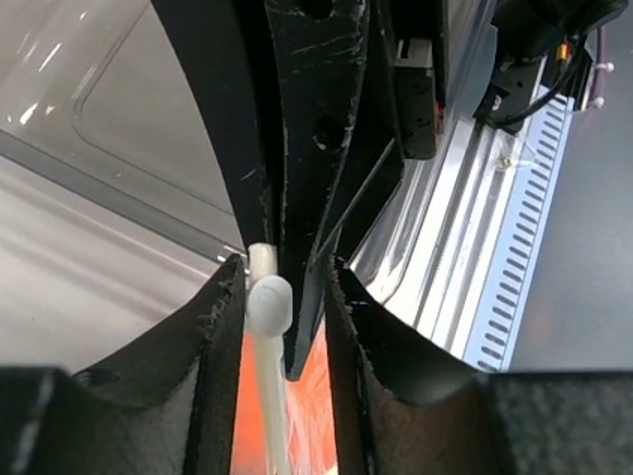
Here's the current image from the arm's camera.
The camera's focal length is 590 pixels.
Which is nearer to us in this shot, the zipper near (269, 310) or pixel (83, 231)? The zipper near (269, 310) is closer.
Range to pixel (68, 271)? 38.3cm, roughly.
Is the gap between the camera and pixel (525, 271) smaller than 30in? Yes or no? yes
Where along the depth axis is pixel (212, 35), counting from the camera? It's 12.9cm away.
